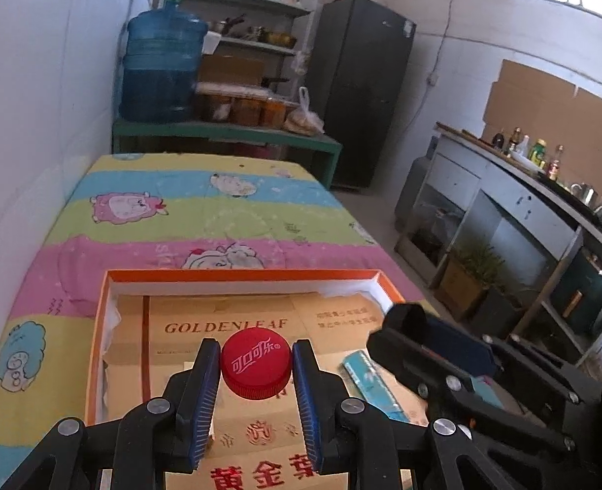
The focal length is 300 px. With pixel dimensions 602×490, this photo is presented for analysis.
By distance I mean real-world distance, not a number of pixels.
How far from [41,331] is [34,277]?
8.9 cm

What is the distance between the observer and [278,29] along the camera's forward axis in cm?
190.1

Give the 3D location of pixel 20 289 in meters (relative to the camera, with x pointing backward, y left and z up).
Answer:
(-0.211, 0.286, -0.040)

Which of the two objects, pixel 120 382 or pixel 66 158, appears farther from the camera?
pixel 66 158

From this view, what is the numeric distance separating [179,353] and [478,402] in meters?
0.210

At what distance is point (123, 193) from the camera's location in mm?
425

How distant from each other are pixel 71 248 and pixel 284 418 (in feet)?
0.973

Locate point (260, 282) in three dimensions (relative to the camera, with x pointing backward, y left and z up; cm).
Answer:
(-30.1, 4.0, -3.7)

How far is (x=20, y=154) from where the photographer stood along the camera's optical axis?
21.0 centimetres

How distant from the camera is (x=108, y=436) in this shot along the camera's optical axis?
2.26 inches

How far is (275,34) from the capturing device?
1687 millimetres

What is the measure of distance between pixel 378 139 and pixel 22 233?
7.575ft

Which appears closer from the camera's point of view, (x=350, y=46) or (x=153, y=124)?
(x=153, y=124)

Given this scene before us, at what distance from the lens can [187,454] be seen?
0.058 metres

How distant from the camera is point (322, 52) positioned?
1853 mm

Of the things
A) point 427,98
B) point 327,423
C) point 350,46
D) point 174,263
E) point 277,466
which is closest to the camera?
point 327,423

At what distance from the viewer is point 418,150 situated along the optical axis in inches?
82.60

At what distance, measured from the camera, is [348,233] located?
0.501 metres

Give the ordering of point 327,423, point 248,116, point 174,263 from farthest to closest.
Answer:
point 248,116, point 174,263, point 327,423

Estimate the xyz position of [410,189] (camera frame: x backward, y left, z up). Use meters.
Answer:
(-1.817, -0.693, 0.352)

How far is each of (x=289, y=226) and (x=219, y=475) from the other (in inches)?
14.28

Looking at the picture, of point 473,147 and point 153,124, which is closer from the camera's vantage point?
point 153,124

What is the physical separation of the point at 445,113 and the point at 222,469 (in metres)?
2.301
